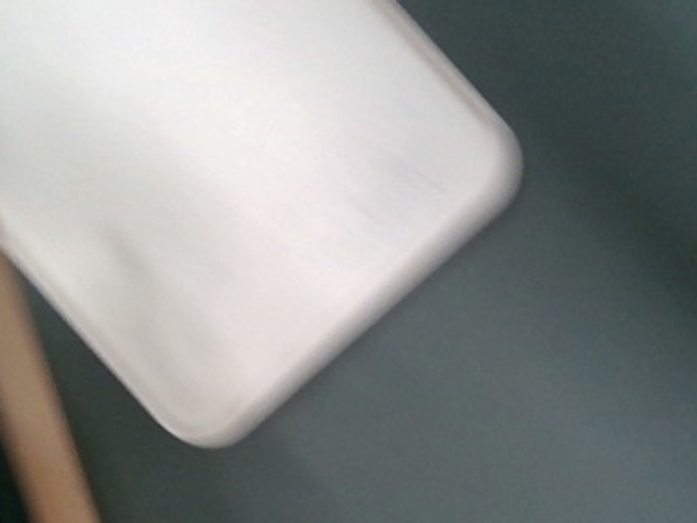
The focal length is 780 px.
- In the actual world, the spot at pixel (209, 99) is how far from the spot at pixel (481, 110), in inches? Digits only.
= 6.4
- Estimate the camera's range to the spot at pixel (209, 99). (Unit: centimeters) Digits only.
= 47.3
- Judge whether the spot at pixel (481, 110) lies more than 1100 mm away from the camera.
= No.
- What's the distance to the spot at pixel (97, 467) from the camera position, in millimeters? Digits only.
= 484
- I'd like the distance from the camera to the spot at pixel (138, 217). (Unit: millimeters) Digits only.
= 478
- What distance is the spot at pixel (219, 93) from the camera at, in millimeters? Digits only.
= 473
